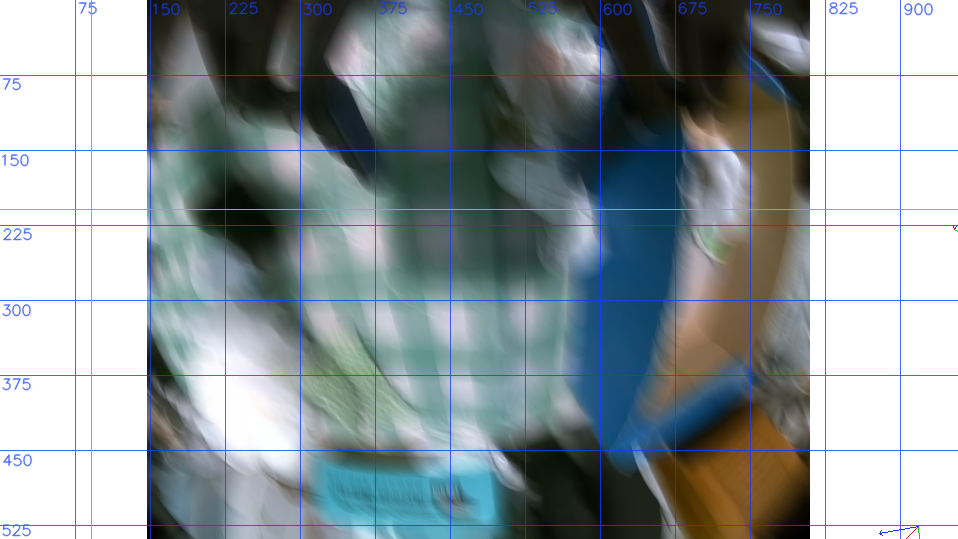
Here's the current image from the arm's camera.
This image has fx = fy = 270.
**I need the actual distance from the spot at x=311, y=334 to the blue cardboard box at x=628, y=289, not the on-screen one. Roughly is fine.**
26 cm

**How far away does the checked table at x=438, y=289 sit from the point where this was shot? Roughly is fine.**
19 cm

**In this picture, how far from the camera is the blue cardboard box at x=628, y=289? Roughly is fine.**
13 cm

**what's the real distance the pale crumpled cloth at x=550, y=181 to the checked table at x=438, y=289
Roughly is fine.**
11 cm

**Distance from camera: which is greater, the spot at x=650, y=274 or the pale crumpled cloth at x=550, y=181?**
The pale crumpled cloth at x=550, y=181

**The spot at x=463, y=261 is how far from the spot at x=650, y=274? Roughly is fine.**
12 cm

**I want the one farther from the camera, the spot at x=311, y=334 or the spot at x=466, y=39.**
The spot at x=311, y=334

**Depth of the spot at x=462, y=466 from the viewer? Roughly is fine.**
36 cm

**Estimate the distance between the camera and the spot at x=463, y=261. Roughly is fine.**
18 cm

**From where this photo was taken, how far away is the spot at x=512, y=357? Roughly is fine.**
21 cm

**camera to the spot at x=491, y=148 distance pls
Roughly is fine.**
15 cm

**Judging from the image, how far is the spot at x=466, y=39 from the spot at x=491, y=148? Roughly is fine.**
8 cm

